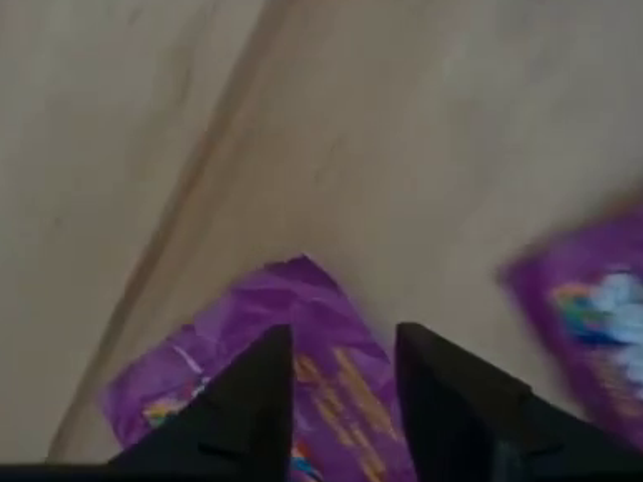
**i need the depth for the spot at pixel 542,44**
14.5 centimeters.

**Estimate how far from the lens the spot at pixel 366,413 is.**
14.6 centimeters.

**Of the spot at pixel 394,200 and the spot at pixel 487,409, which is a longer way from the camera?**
The spot at pixel 394,200.

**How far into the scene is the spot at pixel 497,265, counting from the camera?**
15.0 centimeters.

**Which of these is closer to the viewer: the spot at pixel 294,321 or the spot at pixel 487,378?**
The spot at pixel 487,378.

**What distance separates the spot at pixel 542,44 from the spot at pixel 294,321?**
9.7 centimeters.

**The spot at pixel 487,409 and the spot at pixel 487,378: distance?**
1.0 centimeters.

